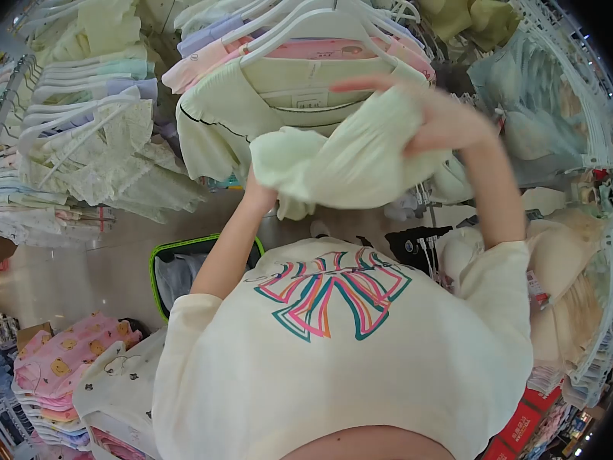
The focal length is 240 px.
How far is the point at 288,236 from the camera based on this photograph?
125.0 cm

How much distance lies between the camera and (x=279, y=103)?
331 millimetres

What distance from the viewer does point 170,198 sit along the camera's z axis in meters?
0.686

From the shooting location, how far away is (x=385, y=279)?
239 millimetres

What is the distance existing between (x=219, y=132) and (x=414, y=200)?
0.715 metres

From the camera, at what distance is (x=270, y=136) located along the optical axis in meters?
0.261

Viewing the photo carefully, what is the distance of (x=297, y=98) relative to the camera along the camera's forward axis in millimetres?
332

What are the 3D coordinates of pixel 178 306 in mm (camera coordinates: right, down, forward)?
(-181, 109, 288)

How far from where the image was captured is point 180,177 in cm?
63.8

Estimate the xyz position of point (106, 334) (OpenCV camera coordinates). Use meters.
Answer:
(-0.843, 0.441, 0.649)

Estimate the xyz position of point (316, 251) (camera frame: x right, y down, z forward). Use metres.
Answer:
(0.015, 0.033, 0.351)

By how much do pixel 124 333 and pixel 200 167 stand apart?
88.5cm

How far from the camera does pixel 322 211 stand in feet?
4.475

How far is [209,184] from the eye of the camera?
1.104 m

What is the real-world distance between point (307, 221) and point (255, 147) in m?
1.040
